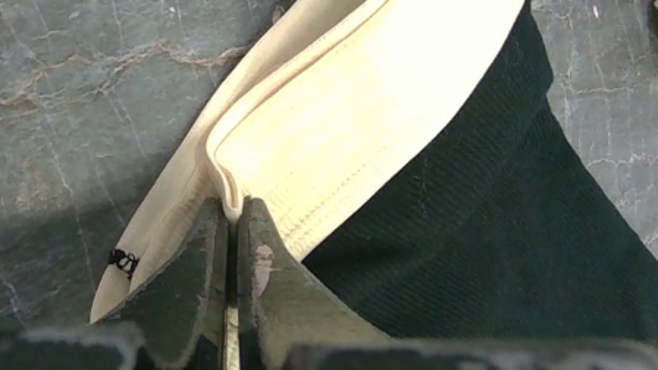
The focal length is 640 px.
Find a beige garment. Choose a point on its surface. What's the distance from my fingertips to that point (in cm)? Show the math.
Where the fingertips would meet: at (233, 215), depth ≈ 14.9 cm
Beige garment: at (359, 74), depth ≈ 14.8 cm
Forward = object depth - fingertip depth = 14.8 - 14.9 = -0.1 cm
Right of the fingertips ≈ 2.9 cm
Down from the fingertips ≈ -3.3 cm
Distance = √(forward² + right² + down²) = √((-0.1)² + 2.9² + (-3.3)²) = 4.4 cm
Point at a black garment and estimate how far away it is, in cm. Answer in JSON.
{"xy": [489, 250], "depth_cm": 20.6}
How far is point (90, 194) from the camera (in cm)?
13.7
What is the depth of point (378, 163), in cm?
15.3
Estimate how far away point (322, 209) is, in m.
0.152
